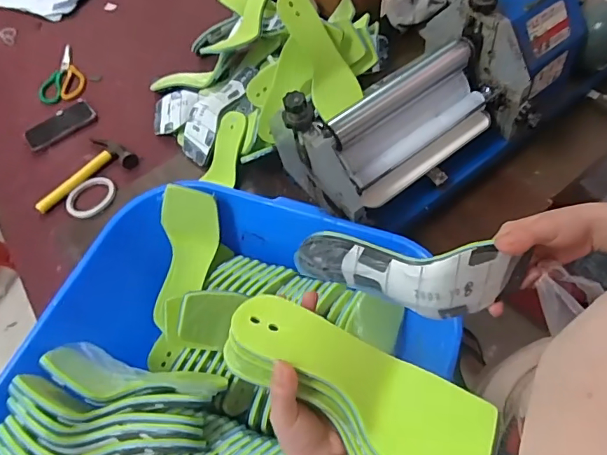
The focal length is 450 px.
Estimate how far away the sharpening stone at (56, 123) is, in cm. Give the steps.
Edges: (28, 144), (92, 107)
Real size across the view ~ 16.8 cm
Apparent size = sqrt((92 - 28)**2 + (144 - 107)**2) = 74 px
Distance = focal length * real size / apparent size = 450 * 16.8 / 74 = 102.2 cm
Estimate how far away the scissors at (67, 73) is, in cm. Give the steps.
Edges: (71, 47), (39, 99)
Real size across the view ~ 14.9 cm
Apparent size = sqrt((71 - 39)**2 + (99 - 47)**2) = 61 px
Distance = focal length * real size / apparent size = 450 * 14.9 / 61 = 109.9 cm
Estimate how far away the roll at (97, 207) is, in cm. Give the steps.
Edges: (68, 214), (114, 182)
Real size across the view ~ 11.1 cm
Apparent size = sqrt((114 - 68)**2 + (214 - 182)**2) = 56 px
Distance = focal length * real size / apparent size = 450 * 11.1 / 56 = 89.2 cm
